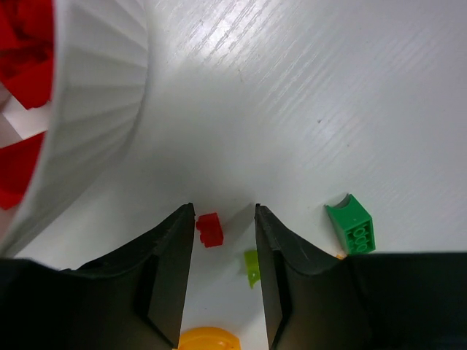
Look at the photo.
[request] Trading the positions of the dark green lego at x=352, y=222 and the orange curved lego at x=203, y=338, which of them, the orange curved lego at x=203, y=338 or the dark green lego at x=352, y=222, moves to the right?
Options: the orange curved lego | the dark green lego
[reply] the orange curved lego
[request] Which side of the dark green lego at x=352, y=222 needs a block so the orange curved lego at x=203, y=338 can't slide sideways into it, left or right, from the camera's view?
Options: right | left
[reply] left
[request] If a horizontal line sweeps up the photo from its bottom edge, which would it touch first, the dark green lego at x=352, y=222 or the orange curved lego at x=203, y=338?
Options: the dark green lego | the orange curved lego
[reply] the orange curved lego
